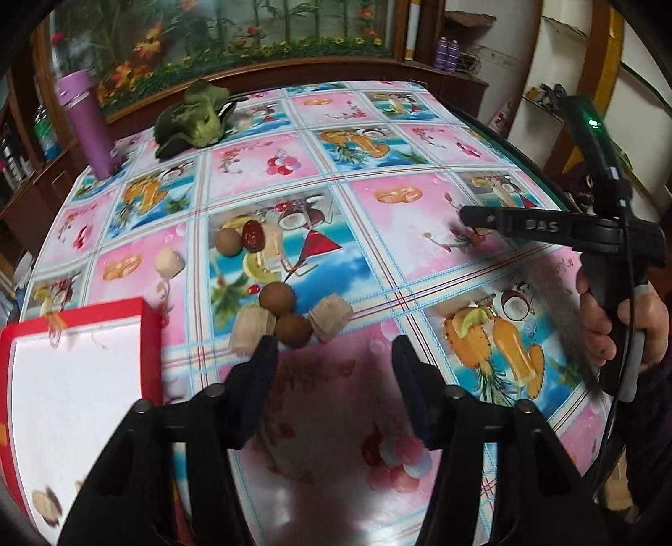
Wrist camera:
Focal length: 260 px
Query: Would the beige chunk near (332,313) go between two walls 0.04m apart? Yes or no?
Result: yes
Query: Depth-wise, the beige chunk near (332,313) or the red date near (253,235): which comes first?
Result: the beige chunk
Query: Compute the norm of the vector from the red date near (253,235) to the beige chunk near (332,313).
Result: approx. 0.091m
